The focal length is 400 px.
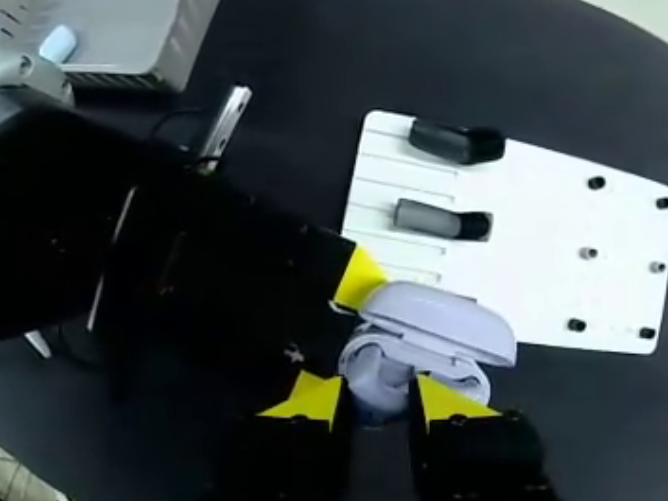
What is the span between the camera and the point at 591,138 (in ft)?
0.93

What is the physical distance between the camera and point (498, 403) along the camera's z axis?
28.3 centimetres

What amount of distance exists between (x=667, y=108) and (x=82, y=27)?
2.075 ft

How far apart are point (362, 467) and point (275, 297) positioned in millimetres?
229

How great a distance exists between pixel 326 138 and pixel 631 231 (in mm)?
270

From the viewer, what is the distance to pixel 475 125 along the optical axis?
293 millimetres

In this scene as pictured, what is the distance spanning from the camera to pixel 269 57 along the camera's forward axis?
0.31 m

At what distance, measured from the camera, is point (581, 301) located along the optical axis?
0.907 ft

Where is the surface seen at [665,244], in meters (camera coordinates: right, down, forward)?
(0.294, -0.003, 0.269)

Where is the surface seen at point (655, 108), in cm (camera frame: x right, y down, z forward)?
(30.6, -13.9, 27.6)

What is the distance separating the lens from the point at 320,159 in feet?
0.99

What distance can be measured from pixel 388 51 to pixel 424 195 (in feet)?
0.42

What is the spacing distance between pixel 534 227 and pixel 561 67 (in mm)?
154

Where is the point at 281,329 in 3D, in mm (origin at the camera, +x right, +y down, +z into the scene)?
(-18, 27, 135)

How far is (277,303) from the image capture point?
0.441ft

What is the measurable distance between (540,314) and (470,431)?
0.23 metres

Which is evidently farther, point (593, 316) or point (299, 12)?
point (299, 12)

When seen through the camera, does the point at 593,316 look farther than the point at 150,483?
No

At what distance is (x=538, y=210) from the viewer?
283mm

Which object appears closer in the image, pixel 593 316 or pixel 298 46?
pixel 593 316

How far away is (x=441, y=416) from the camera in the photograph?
91mm
